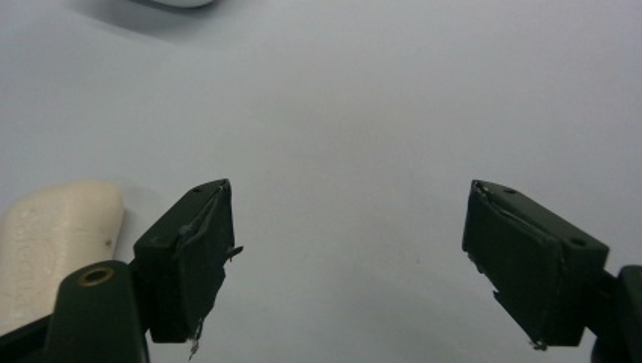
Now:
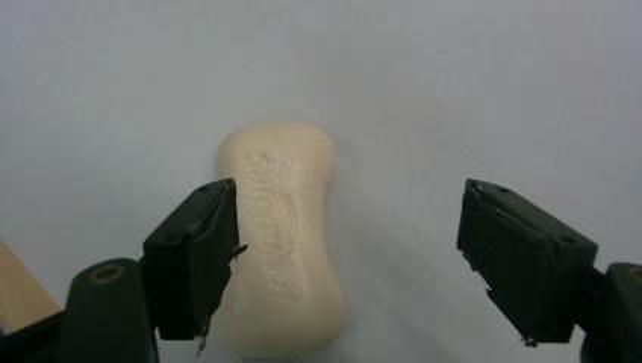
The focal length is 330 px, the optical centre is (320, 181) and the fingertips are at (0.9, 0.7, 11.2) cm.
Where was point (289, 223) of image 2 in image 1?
[47, 264]
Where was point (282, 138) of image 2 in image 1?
[56, 192]
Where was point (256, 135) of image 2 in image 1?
[32, 196]
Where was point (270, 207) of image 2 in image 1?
[30, 254]
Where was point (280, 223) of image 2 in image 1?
[38, 266]
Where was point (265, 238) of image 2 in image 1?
[20, 283]
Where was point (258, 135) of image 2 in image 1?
[34, 196]
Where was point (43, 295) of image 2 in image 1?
out of view
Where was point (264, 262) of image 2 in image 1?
[12, 306]
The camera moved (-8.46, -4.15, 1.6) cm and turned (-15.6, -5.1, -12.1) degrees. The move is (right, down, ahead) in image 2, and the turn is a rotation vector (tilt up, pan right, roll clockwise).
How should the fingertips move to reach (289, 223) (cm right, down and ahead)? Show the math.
In image 1: (47, 264)
Lens distortion: small
With the camera's turn undone = (47, 264) rotated by (15.6, 5.1, 12.1) degrees = (94, 119)
Shift in x = 94 - 289 = -195 px
Pixels from centre = 94 - 320 = -226 px
Depth = (focal length * move right - pixels from centre * move ahead) / shift = (330 * (-8.46) - (-226) * 1.6) / (-195) = (-2791.8 - (-361.6)) / (-195) = -2430.2 / (-195) = 12.5 cm
Right of the camera = (x - centre x) * depth / focal length = (289 - 320) * 12.5 / 330 = -1.2 cm
Down from the camera = (y - centre y) * depth / focal length = (223 - 181) * 12.5 / 330 = 1.6 cm
From the fingertips = (right, down, depth) - fingertips = (-1.2, 1.6, 12.5) - (0.9, 0.7, 11.2) = (-2.1, 0.9, 1.3) cm
Between the fingers? maybe
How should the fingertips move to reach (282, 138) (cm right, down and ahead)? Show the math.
In image 1: (56, 192)
Lens distortion: small
With the camera's turn undone = (56, 192) rotated by (15.6, 5.1, 12.1) degrees = (102, 51)
Shift in x = 102 - 282 = -180 px
Pixels from centre = 102 - 320 = -218 px
Depth = (focal length * move right - pixels from centre * move ahead) / shift = (330 * (-8.46) - (-218) * 1.6) / (-180) = (-2791.8 - (-348.8)) / (-180) = -2443 / (-180) = 13.6 cm
Right of the camera = (x - centre x) * depth / focal length = (282 - 320) * 13.6 / 330 = -1.6 cm
Down from the camera = (y - centre y) * depth / focal length = (138 - 181) * 13.6 / 330 = -1.8 cm
From the fingertips = (right, down, depth) - fingertips = (-1.6, -1.8, 13.6) - (0.9, 0.7, 11.2) = (-2.5, -2.5, 2.4) cm
Between the fingers? no
